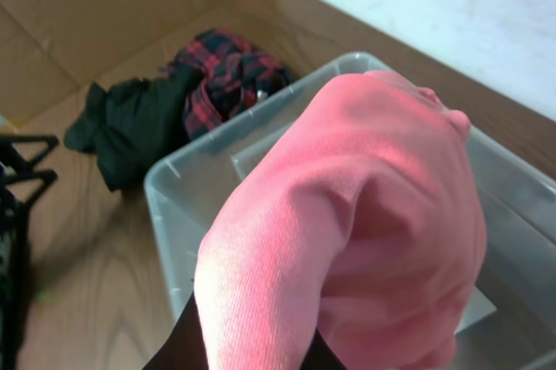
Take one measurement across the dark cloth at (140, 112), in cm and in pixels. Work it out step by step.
Real size ≈ 24.1 cm
Edges: (93, 152), (194, 68)
Apparent size = √((194 − 93)² + (152 − 68)²) = 131 px
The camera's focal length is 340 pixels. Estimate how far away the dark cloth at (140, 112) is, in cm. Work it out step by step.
Distance from the camera = focal length × real size ÷ apparent size = 340 × 24.1 ÷ 131 = 62.5 cm
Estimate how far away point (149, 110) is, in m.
0.579
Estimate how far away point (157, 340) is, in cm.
39.7
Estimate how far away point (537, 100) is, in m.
0.381
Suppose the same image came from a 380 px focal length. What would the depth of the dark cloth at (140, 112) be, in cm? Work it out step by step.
Distance from the camera = focal length × real size ÷ apparent size = 380 × 24.1 ÷ 131 = 69.9 cm
